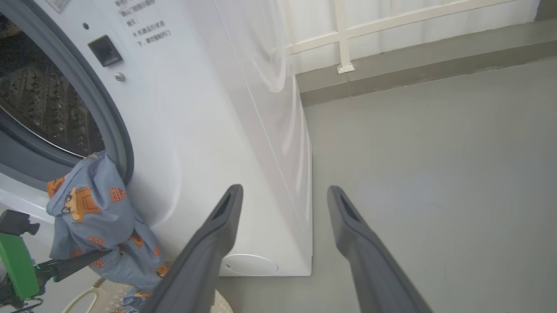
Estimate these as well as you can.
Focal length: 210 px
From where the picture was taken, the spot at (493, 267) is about 324 mm away.
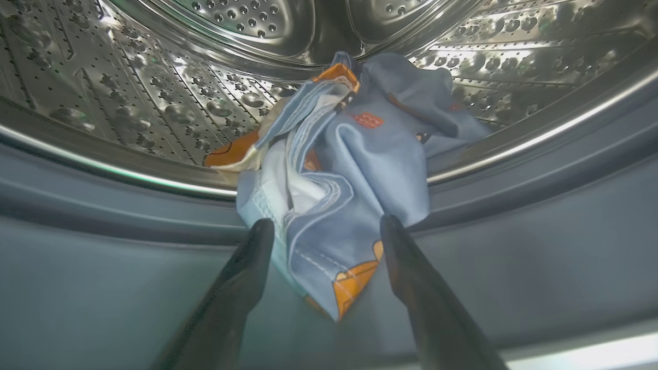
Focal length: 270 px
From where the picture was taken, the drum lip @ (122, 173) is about 110 mm away.
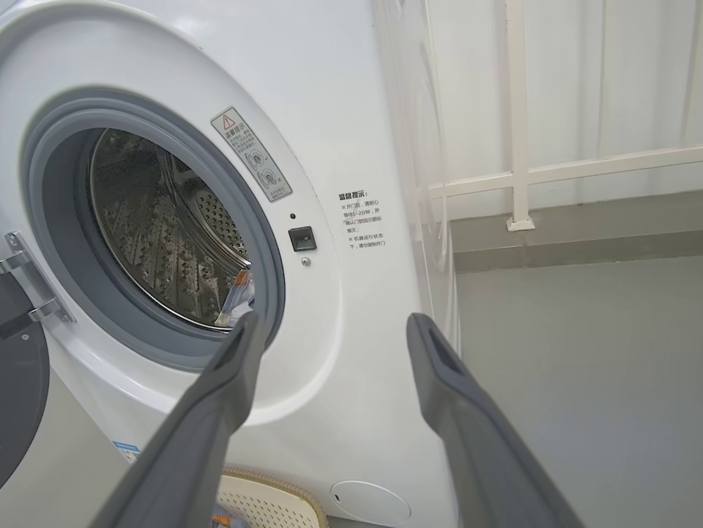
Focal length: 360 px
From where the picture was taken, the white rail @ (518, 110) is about 815 mm away.
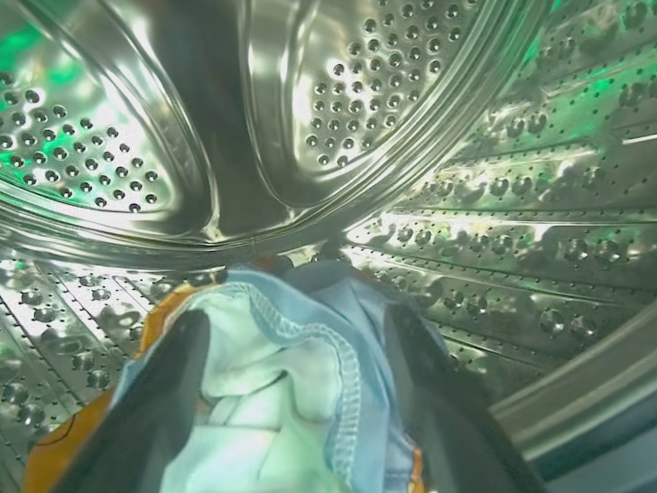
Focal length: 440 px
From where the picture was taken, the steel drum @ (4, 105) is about 296 mm away.
